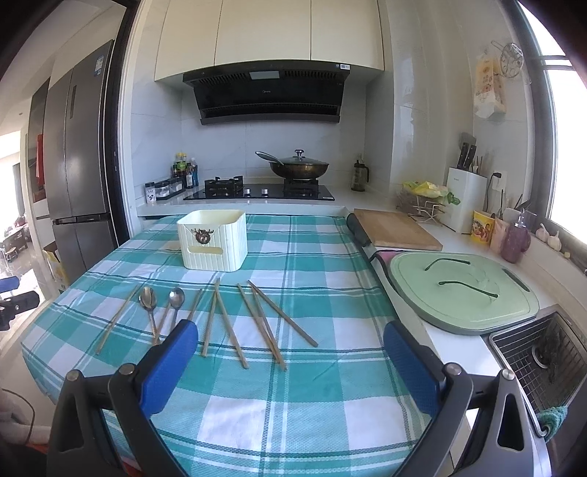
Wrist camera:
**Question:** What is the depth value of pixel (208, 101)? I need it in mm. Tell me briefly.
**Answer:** Somewhere near 1082 mm.

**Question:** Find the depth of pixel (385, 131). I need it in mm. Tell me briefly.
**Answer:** Roughly 945 mm.

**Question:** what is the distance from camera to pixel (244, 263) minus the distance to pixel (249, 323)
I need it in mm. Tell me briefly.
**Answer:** by 205 mm

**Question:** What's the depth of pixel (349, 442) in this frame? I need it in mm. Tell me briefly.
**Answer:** Roughly 190 mm from the viewpoint.

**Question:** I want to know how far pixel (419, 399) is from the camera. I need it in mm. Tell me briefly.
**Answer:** Estimated at 68 mm.

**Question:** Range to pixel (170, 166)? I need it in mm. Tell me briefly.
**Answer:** I'd say 1247 mm.

